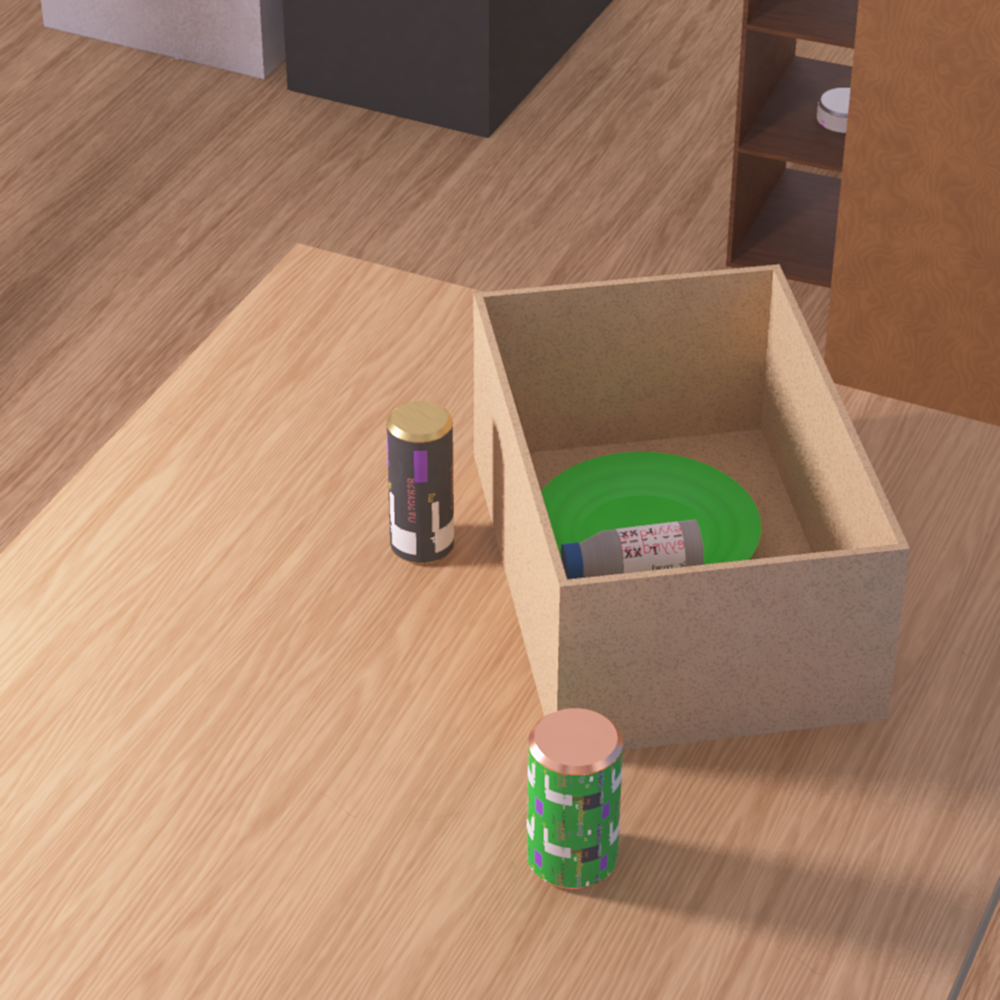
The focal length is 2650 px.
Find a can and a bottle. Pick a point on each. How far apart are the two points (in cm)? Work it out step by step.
Can: at (574, 798), depth: about 183.8 cm
Bottle: at (634, 550), depth: about 211.4 cm
Gap in the image plane: about 17.6 cm
Depth gap = 211.4 - 183.8 = 27.6 cm
Distance = sqrt(gap in the image plane^2 + depth gap^2) = sqrt(17.6^2 + 27.6^2) = 32.7 cm
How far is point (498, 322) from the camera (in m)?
2.21
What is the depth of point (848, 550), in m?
1.93
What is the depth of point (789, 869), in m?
1.92
